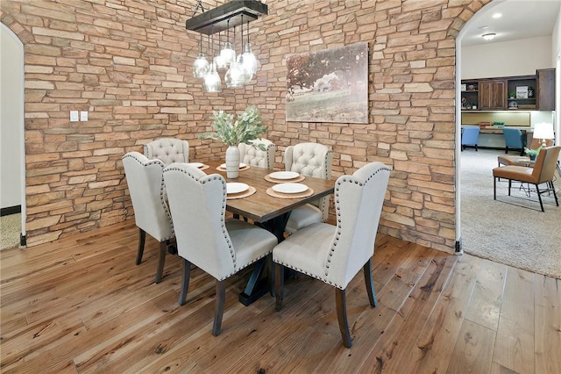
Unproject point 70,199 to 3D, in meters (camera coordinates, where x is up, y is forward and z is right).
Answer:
(-0.14, 3.47, -2.35)

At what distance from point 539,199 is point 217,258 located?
4.37 metres

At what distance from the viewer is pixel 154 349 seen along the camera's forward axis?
1805 millimetres

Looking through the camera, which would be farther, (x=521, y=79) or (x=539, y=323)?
(x=521, y=79)

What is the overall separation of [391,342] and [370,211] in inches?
31.6

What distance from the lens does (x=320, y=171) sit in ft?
10.1

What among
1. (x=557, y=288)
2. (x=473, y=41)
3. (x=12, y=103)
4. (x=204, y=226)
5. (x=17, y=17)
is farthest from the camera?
(x=473, y=41)

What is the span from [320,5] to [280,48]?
2.59 feet

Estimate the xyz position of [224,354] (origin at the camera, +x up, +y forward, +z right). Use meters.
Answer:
(-0.95, 1.77, -0.32)

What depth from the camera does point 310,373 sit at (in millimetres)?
1638

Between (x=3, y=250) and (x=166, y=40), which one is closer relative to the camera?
(x=3, y=250)

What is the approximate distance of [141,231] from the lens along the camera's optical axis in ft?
9.18

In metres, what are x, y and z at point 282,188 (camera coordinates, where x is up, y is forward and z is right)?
(-0.01, 2.37, 0.02)

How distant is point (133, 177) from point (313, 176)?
1.61 metres

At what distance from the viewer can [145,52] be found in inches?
153

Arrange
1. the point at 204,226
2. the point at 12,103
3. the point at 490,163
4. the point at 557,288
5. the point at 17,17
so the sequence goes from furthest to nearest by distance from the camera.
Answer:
the point at 490,163
the point at 12,103
the point at 17,17
the point at 557,288
the point at 204,226

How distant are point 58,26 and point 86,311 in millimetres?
2871

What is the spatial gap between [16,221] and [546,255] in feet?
19.4

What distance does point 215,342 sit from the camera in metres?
1.86

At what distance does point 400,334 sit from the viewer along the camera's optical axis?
192cm

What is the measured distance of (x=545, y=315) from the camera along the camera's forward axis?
206cm

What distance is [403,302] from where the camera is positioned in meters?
2.25

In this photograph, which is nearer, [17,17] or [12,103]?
[17,17]
